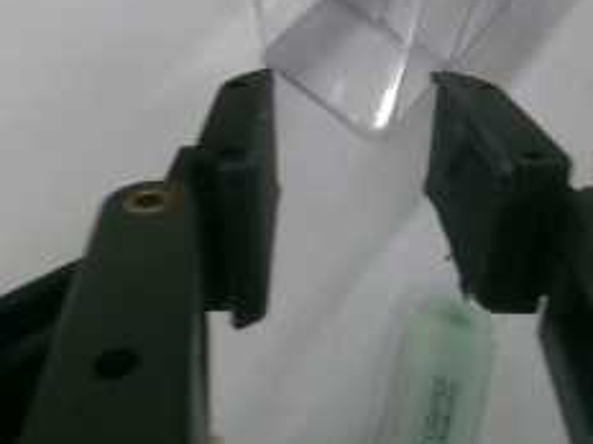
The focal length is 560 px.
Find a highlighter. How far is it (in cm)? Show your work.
Location: (438, 373)
Edge pixels: (393, 384), (483, 400)
Size in the image = sqrt((483 - 393)^2 + (400 - 384)^2) = 91 px
True size: about 2.5 cm
Distance from the camera = focal length * true size / size in the image = 560 * 2.5 / 91 = 15.4 cm
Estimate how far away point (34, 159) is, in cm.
19.4
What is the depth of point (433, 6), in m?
0.142
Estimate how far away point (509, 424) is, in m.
0.158
